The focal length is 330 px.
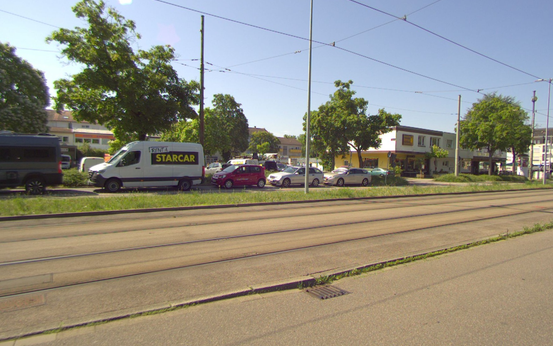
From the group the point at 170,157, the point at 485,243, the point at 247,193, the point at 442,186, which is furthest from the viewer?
the point at 442,186

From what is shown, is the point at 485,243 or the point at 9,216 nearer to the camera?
the point at 485,243

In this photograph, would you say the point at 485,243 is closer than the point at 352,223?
Yes

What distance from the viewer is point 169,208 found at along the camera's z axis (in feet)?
32.1

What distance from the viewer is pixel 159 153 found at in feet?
57.2

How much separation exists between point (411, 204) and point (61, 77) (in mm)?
19570

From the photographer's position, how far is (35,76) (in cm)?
3570

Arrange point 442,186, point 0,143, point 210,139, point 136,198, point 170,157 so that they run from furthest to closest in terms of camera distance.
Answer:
point 210,139 > point 442,186 > point 170,157 > point 0,143 > point 136,198

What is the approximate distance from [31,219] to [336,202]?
941cm

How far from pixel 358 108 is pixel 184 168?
19.9 metres

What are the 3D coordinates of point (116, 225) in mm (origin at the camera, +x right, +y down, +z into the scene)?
(-3619, 1147, 7426)

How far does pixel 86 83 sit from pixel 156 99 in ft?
11.6

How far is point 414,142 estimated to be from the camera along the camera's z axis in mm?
47842

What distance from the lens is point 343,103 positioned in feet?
103

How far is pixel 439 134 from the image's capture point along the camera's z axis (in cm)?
5161

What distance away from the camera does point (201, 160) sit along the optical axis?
62.0ft

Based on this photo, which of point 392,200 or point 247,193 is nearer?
point 247,193

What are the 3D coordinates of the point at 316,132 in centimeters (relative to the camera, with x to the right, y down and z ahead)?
(447, -438, 3714)

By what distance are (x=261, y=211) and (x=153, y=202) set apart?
3.38 metres

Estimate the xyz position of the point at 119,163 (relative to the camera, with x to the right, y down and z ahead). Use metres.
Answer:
(-7.85, -0.49, 16.38)

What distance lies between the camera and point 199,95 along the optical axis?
2206cm

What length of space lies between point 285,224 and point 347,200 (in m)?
5.81

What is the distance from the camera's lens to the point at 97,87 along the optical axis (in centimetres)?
1893
